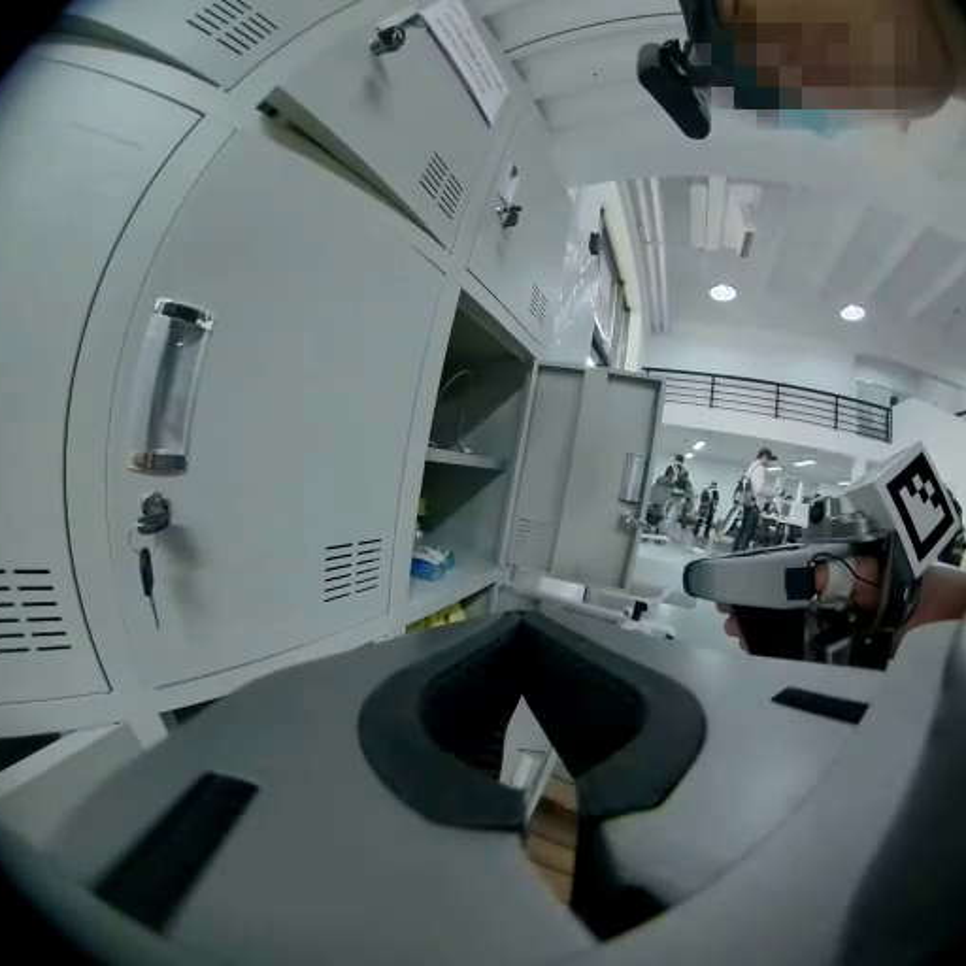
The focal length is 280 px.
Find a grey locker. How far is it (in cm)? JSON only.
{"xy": [593, 421], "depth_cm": 52.9}
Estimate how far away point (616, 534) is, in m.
0.521
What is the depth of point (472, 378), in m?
0.678
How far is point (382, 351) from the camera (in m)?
0.253
